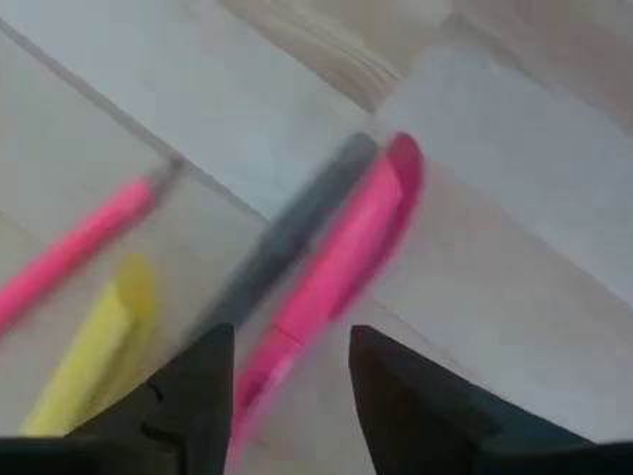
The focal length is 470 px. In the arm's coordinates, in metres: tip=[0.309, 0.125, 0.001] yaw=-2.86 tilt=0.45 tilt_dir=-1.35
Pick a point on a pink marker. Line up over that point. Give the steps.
Pink marker: at (341, 267)
Where the gripper would land: (287, 337)
Error right in the picture ≈ 0.015 m
Error up in the picture ≈ 0.019 m
Picture right, in the arm's axes = (cos(yaw), sin(yaw)) = (cos(-2.86), sin(-2.86)) = (-0.961, -0.278)
Picture up, in the arm's axes = (-sin(yaw), cos(yaw)) = (0.278, -0.961)
Move = error right · picture right + error up · picture up = 0.015 · (-0.961, -0.278) + 0.019 · (0.278, -0.961) = (-0.009, -0.022) m
Goal = tip + move = (0.309, 0.125) + (-0.009, -0.022) = (0.300, 0.103) m
Distance to move = √((-0.009)² + (-0.022)²) = 0.024 m
Lined up before the move (within 0.02 m)? 0.024 ≥ 0.02, so no
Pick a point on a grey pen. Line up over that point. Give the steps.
Grey pen: at (284, 238)
Where the gripper would land: (287, 337)
Error right in the picture ≈ 0.000 m
Error up in the picture ≈ 0.027 m
Picture right, in the arm's axes = (cos(yaw), sin(yaw)) = (cos(-2.86), sin(-2.86)) = (-0.961, -0.278)
Picture up, in the arm's axes = (-sin(yaw), cos(yaw)) = (0.278, -0.961)
Move = error right · picture right + error up · picture up = 0.000 · (-0.961, -0.278) + 0.027 · (0.278, -0.961) = (0.008, -0.026) m
Goal = tip + move = (0.309, 0.125) + (0.008, -0.026) = (0.317, 0.099) m
Distance to move = √(0.008² + (-0.026)²) = 0.027 m
Lined up before the move (within 0.02 m)? 0.027 ≥ 0.02, so no
